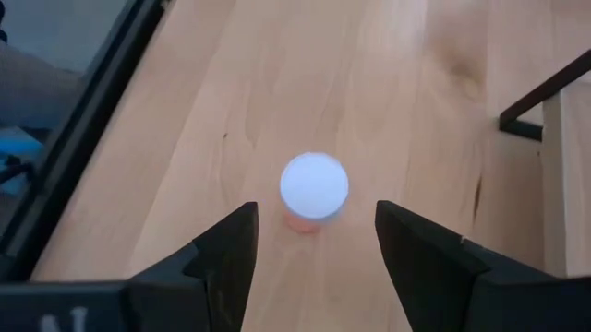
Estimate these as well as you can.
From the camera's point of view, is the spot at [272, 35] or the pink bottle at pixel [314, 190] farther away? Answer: The spot at [272, 35]
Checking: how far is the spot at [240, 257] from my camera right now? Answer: 3.0 in
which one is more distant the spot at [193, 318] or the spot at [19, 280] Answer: The spot at [19, 280]
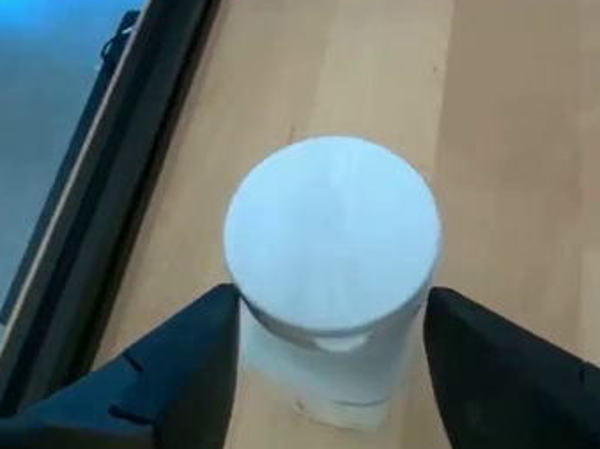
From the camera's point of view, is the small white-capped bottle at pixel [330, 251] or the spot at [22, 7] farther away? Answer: The spot at [22, 7]
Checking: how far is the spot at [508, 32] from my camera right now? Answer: 8.4 in
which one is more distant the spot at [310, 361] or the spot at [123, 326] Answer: The spot at [123, 326]
